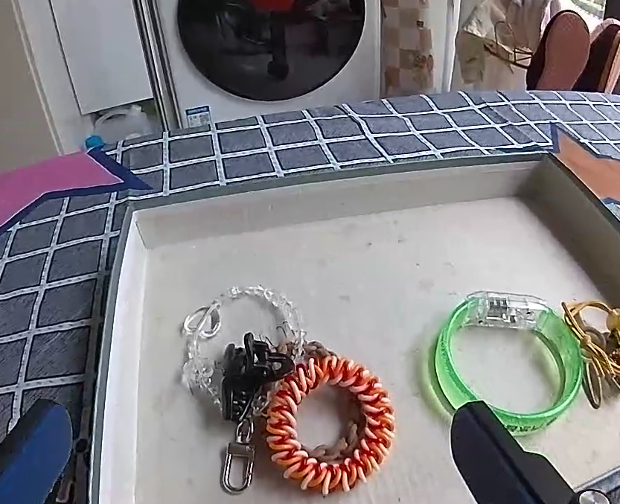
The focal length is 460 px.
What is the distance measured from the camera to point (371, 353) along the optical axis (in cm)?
21.7

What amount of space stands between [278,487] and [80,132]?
1.196 m

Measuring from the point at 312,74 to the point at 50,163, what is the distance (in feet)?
3.183

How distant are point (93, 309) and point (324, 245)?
142 mm

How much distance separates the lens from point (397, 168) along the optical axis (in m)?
0.284

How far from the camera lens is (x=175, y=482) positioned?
168 mm

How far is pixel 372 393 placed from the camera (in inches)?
7.20

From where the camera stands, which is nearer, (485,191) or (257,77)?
(485,191)

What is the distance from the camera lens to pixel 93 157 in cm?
37.7

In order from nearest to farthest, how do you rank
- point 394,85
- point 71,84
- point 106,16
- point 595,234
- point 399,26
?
point 595,234 < point 106,16 < point 71,84 < point 399,26 < point 394,85

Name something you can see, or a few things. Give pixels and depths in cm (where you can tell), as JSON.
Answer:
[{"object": "shallow tray", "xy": [404, 184], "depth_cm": 29.1}, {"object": "orange coil bracelet", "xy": [329, 424]}, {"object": "green bangle", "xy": [506, 359]}, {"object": "clear bead bracelet", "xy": [246, 300]}, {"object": "washing machine", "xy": [270, 7], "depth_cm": 106.7}, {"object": "black keychain", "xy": [244, 387], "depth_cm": 18.4}]

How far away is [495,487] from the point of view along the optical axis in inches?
3.32

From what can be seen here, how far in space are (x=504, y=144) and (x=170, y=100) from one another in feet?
3.300

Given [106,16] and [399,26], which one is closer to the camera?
[106,16]

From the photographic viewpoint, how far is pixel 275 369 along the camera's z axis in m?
0.190

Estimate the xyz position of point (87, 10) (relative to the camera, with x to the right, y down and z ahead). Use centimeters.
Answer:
(-54.3, -62.4, 94.8)

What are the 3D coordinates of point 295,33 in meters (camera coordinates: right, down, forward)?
(-0.028, -0.583, 1.127)

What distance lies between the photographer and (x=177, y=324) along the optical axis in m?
0.233
